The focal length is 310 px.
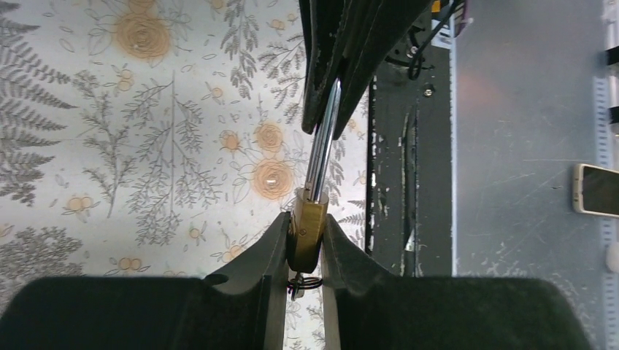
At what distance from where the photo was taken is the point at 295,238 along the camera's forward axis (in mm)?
112

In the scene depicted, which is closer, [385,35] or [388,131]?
[385,35]

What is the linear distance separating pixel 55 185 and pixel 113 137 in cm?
5.6

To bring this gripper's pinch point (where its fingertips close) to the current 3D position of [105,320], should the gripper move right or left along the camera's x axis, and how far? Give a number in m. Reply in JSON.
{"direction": "left", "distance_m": 0.018}

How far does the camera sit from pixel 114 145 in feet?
0.85

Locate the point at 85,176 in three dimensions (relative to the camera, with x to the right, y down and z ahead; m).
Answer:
(-0.182, -0.002, 0.251)

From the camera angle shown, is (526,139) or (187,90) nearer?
(187,90)

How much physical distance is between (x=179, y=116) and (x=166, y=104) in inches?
0.58

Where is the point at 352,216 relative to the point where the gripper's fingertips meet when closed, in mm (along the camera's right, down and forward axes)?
(48, 24, 195)

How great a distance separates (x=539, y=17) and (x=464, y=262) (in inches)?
16.43

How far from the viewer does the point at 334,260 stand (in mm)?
88

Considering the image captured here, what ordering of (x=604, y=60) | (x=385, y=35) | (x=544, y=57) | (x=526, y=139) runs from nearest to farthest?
(x=385, y=35)
(x=526, y=139)
(x=544, y=57)
(x=604, y=60)

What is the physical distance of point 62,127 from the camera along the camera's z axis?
24.6 cm

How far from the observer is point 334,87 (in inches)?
4.18

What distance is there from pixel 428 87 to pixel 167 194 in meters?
0.33

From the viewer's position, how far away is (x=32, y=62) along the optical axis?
0.24m

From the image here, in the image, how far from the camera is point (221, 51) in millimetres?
300

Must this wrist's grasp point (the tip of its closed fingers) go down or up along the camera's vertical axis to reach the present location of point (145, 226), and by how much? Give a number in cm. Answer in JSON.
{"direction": "down", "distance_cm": 2.2}

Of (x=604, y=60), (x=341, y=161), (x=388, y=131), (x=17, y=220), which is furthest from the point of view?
(x=604, y=60)

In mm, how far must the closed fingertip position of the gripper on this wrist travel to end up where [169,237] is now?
175

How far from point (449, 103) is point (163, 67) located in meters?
0.34

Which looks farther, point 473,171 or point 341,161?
point 473,171

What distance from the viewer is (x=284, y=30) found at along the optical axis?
328 mm

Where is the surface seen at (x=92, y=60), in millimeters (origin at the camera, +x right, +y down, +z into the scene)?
(-182, -98, 258)

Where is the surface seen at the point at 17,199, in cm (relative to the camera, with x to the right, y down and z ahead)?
(-22.0, 1.6, 23.3)

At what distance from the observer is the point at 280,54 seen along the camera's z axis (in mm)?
324

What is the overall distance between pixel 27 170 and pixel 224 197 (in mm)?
148
